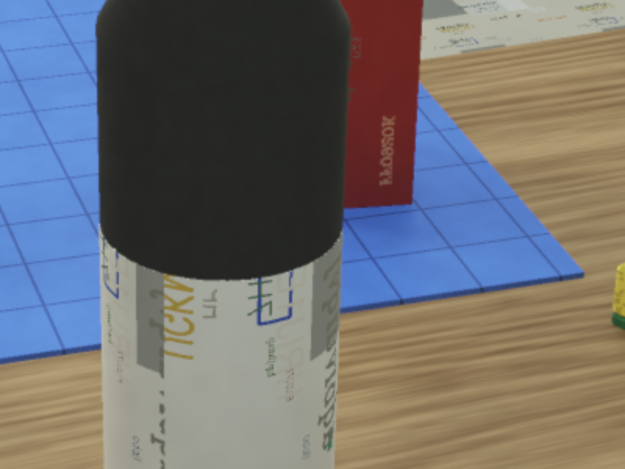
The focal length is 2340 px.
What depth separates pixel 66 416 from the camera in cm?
101.1

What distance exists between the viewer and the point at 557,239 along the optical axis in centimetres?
116.2

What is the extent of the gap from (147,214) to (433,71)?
1.803 ft

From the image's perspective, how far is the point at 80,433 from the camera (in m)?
1.00

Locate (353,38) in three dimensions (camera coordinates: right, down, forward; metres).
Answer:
(0.020, -0.095, 1.132)

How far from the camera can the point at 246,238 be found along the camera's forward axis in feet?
2.63

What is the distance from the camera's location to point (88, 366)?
1.05 meters

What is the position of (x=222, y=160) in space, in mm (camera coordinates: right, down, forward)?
(-30, -25, 785)

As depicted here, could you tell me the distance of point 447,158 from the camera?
4.034 feet

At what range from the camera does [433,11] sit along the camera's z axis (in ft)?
9.57

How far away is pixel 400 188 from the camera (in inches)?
46.33

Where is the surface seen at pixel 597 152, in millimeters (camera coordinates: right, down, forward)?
(151, -43, 1247)

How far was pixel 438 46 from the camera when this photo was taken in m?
2.83
